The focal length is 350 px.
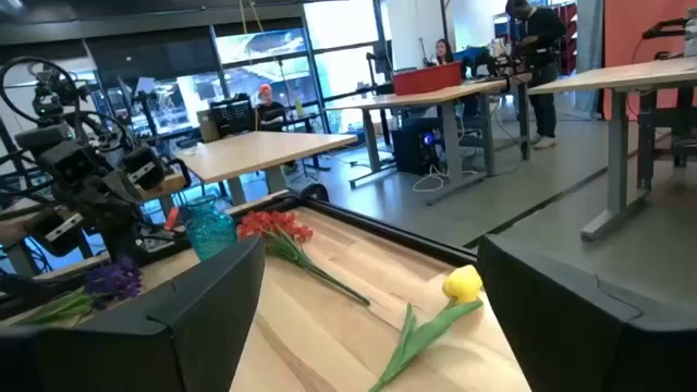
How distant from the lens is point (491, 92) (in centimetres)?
300.8

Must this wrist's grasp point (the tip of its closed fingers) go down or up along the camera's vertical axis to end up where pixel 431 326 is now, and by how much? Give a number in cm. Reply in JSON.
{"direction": "down", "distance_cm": 10.9}

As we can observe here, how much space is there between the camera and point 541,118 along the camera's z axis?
365.4 centimetres

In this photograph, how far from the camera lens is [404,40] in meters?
5.261

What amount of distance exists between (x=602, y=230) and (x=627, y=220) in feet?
0.780

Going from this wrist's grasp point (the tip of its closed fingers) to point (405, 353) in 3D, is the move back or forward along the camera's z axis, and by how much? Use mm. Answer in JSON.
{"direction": "forward", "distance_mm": 214}

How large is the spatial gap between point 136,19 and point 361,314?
5.305 meters

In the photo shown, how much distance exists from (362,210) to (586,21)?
386.3 cm

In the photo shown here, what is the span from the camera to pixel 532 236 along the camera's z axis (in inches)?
83.67

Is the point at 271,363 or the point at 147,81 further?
the point at 147,81

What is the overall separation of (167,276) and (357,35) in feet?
18.496

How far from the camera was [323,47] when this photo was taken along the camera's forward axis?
5.364 metres

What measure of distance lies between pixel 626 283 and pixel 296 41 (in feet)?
16.147

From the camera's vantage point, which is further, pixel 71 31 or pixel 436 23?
pixel 436 23

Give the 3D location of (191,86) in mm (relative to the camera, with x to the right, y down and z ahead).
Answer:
(-2090, -1419, 4752)

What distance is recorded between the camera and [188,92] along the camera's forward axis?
4746 millimetres

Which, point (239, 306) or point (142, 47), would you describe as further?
point (142, 47)

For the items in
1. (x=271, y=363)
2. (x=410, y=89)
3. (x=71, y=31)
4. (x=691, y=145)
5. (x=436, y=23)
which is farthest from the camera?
(x=436, y=23)

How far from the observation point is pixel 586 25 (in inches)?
172.30

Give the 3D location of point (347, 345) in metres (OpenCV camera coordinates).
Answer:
(0.002, 0.157, 0.360)

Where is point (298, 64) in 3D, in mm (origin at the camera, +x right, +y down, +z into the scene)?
(-703, -1895, 5276)

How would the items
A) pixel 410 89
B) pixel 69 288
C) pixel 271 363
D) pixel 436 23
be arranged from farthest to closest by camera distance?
pixel 436 23 > pixel 410 89 > pixel 69 288 > pixel 271 363

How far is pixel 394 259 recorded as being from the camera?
0.509 metres

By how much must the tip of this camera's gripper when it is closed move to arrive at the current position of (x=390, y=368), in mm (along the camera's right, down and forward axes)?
(29, 140, 206)

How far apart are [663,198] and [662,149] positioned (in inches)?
14.89

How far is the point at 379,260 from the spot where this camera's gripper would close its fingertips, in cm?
41.5

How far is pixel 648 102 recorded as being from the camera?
219.2 centimetres
